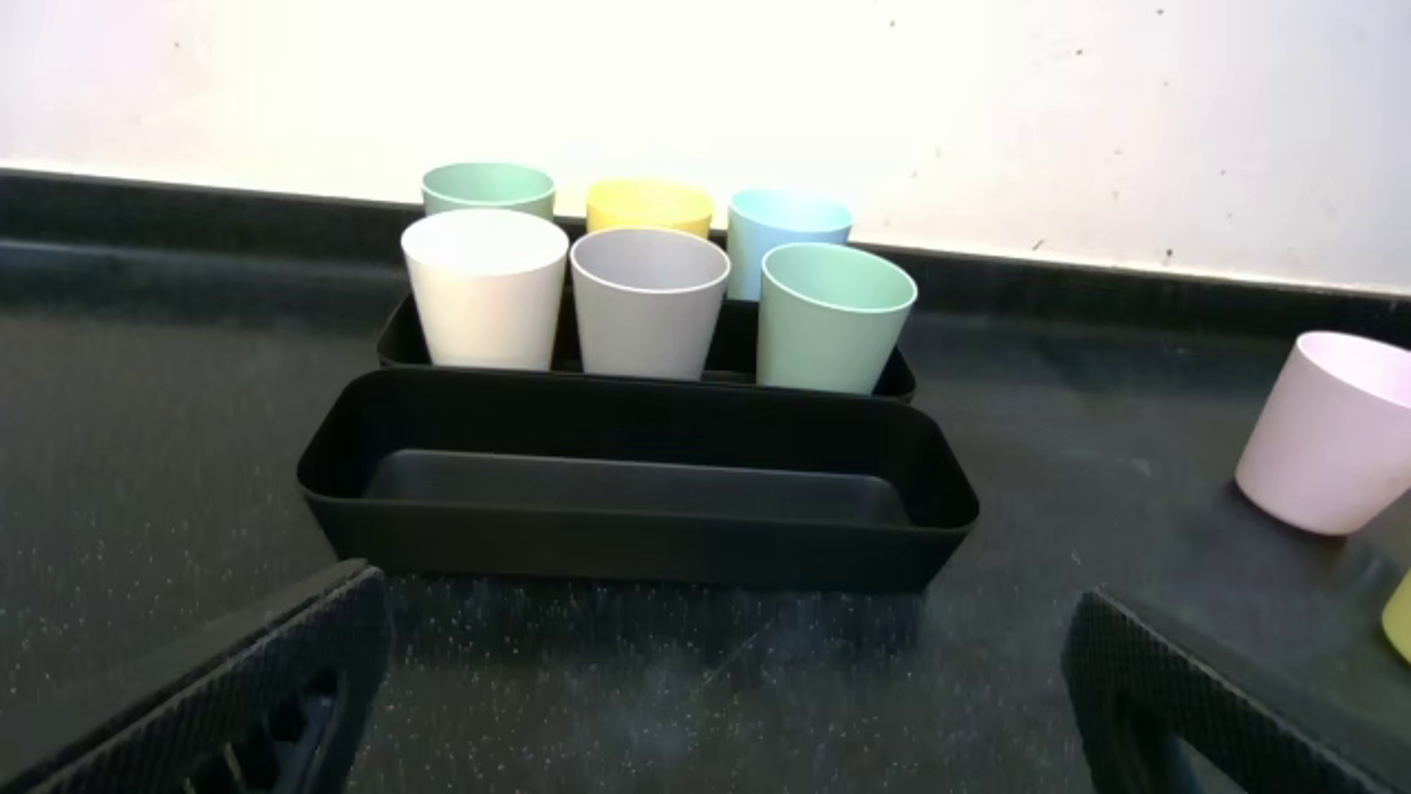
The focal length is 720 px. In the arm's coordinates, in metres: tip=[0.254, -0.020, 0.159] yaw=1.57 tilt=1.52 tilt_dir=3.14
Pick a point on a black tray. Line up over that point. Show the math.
Black tray: pixel (400, 338)
Going straight down, the gripper lands: below the image
Gap right in the image ≈ -0.148 m
Gap up in the image ≈ 0.239 m
Image right, in the arm's axes = (cos(yaw), sin(yaw)) = (cos(1.57), sin(1.57)) = (0.001, 1.000)
Image up, in the arm's axes = (-sin(yaw), cos(yaw)) = (-1.000, 0.001)
Move = gap right × image right + gap up × image up = -0.148 × (0.001, 1.000) + 0.239 × (-1.000, 0.001) = (-0.239, -0.148) m
Target = tip + move = (0.254, -0.020) + (-0.239, -0.148) = (0.015, -0.168) m
Length of the move = √((-0.239)² + (-0.148)²) = 0.281 m
Lined up before the move (within 0.02 m)? 0.281 ≥ 0.02, so no
